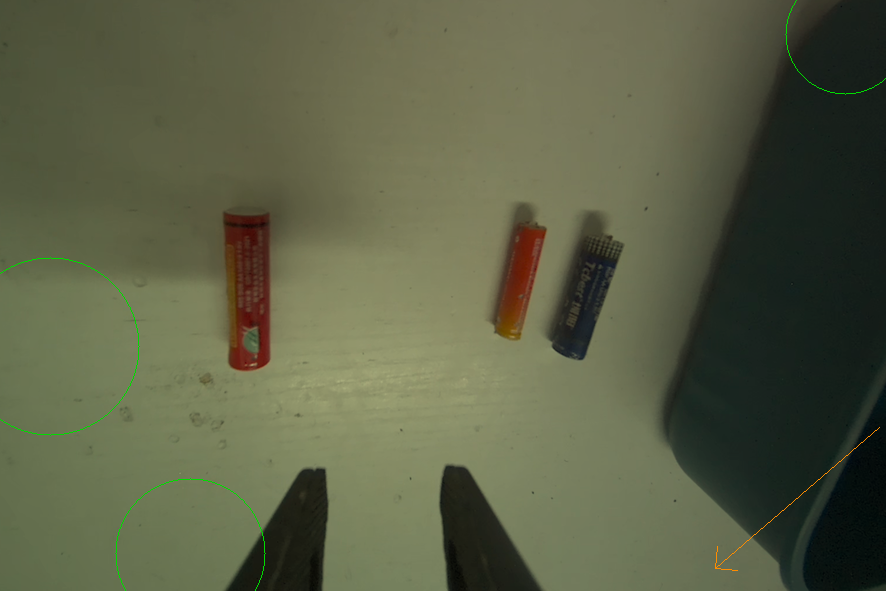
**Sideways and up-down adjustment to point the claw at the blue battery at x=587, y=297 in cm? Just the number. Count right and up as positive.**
(7.9, 0.7)

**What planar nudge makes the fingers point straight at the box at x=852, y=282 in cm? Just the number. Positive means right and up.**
(15.7, 2.3)

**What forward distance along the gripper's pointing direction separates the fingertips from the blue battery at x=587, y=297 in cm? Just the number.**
7.1

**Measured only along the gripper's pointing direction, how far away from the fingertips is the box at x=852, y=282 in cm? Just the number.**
5.3

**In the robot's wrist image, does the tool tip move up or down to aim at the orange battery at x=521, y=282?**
up

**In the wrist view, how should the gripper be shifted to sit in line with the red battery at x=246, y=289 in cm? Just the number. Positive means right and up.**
(-4.5, 2.6)

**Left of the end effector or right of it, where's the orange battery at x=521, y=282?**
right

